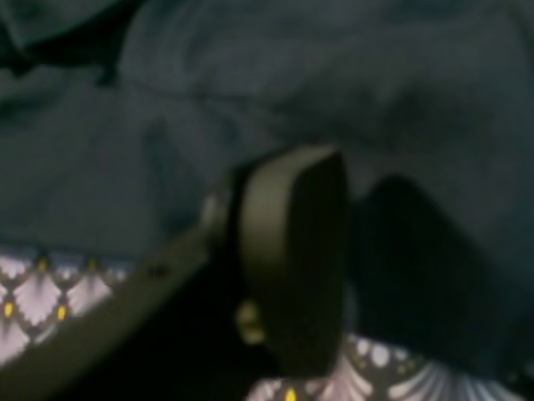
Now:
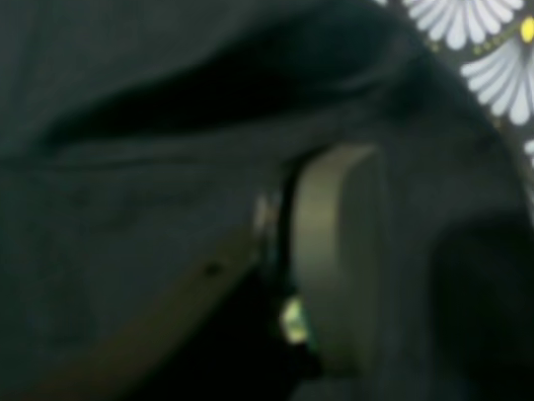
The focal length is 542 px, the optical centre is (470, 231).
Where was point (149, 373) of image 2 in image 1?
on the gripper
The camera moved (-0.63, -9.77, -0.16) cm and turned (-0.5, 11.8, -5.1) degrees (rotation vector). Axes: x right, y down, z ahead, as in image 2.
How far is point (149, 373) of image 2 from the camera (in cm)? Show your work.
Match in image 1: it moves with the camera, so can't triangulate
Depth ≈ 6.1 cm
